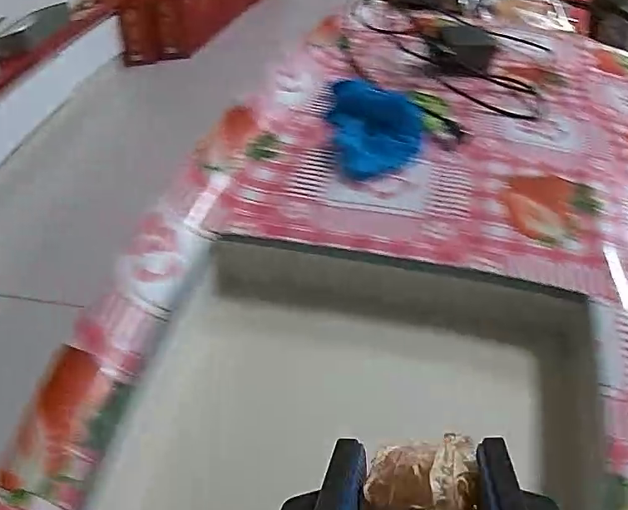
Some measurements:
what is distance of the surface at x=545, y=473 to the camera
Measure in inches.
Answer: It's roughly 7.9 in from the lens.
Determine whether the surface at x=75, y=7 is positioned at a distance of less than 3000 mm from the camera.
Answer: Yes.
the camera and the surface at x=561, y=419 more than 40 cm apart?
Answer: No.
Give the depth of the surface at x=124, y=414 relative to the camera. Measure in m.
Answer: Its depth is about 0.208 m.
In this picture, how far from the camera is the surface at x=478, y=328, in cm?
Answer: About 26.5 cm.
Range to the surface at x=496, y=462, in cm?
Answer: Its depth is about 9.4 cm.
